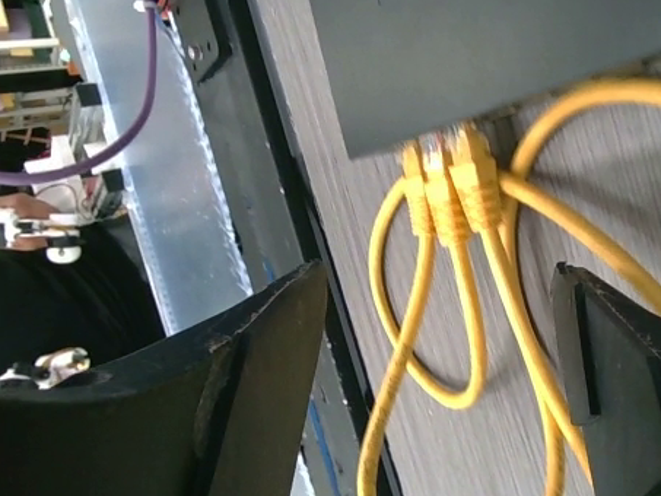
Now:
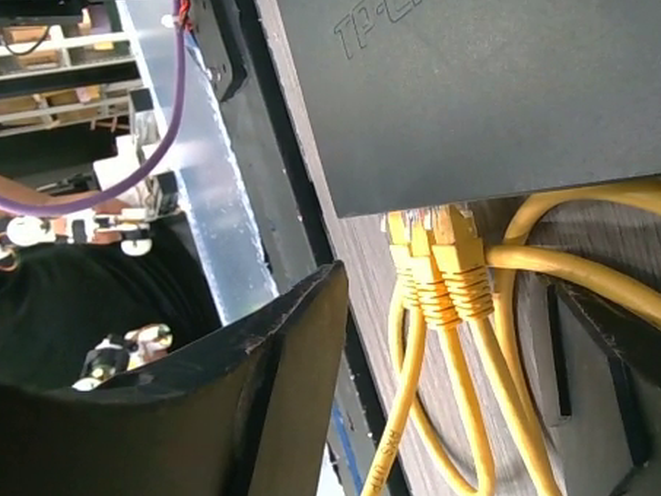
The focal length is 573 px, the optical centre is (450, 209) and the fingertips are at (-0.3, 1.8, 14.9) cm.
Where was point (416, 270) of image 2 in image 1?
[431, 193]
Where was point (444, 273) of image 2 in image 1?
[460, 190]
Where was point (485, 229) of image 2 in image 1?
[497, 151]
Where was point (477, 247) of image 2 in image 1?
[491, 165]
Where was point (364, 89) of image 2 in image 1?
[394, 28]
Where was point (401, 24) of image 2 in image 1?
out of view
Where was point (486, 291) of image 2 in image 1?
[497, 204]
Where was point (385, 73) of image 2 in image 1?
[419, 8]
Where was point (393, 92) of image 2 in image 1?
[425, 23]
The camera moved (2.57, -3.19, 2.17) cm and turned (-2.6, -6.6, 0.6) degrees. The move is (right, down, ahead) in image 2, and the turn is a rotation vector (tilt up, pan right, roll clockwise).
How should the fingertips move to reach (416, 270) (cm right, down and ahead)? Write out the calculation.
Match in image 1: (431, 193)
Lens distortion: small
Corrected for the turn = (431, 193) rotated by (2.6, 6.6, -0.6) degrees = (497, 167)
Disparity in y = 167 - 270 = -103 px
Pixels from centre = 167 - 209 = -42 px
Depth = (focal length * move down - pixels from centre * move ahead) / disparity = (573 * (-3.19) - (-42) * 2.17) / (-103) = (-1827.87 - (-91.14)) / (-103) = -1736.73 / (-103) = 16.9 cm
Right of the camera = (x - centre x) * depth / focal length = (416 - 450) * 16.9 / 573 = -1.0 cm
Down from the camera = (y - centre y) * depth / focal length = (270 - 209) * 16.9 / 573 = 1.8 cm
From the fingertips = (right, down, depth) - fingertips = (-1.0, 1.8, 16.9) - (-0.3, 1.8, 14.9) = (-0.7, 0.0, 2.0) cm
If I closed now, would that point be between the fingertips? maybe
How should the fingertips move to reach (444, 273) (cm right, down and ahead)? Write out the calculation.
Match in image 1: (460, 190)
Lens distortion: small
Corrected for the turn = (460, 190) rotated by (2.6, 6.6, -0.6) degrees = (526, 163)
Disparity in y = 163 - 273 = -110 px
Pixels from centre = 163 - 209 = -46 px
Depth = (focal length * move down - pixels from centre * move ahead) / disparity = (573 * (-3.19) - (-46) * 2.17) / (-110) = (-1827.87 - (-99.82)) / (-110) = -1728.05 / (-110) = 15.7 cm
Right of the camera = (x - centre x) * depth / focal length = (444 - 450) * 15.7 / 573 = -0.2 cm
Down from the camera = (y - centre y) * depth / focal length = (273 - 209) * 15.7 / 573 = 1.8 cm
From the fingertips = (right, down, depth) - fingertips = (-0.2, 1.8, 15.7) - (-0.3, 1.8, 14.9) = (0.1, 0.0, 0.8) cm
If I closed now, would that point be between the fingertips? maybe
